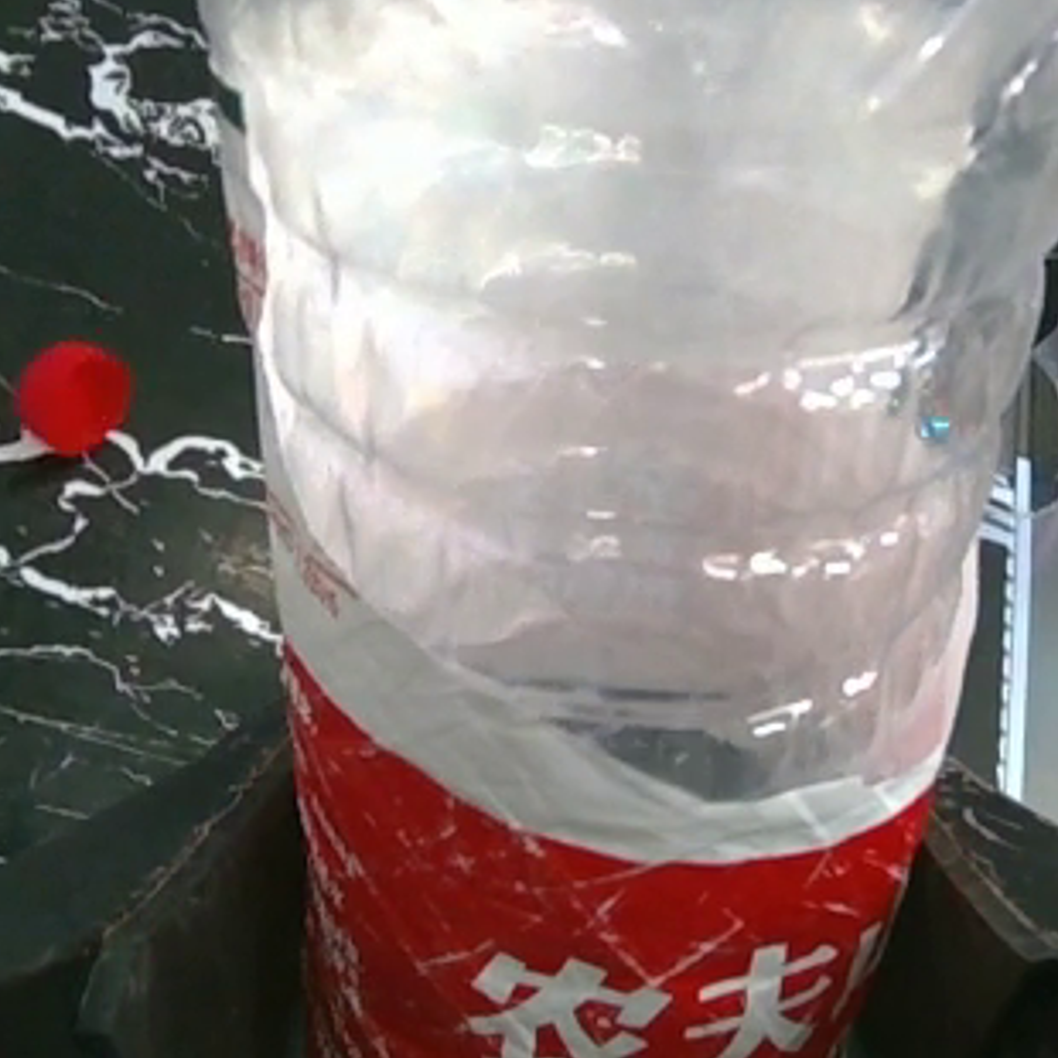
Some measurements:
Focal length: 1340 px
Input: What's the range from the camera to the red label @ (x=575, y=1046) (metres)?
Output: 0.089 m
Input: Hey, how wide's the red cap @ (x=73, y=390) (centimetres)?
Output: 3.1 cm
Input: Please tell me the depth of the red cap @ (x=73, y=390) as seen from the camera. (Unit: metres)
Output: 0.395 m
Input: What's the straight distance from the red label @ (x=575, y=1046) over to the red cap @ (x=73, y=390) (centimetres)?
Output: 35.2 cm
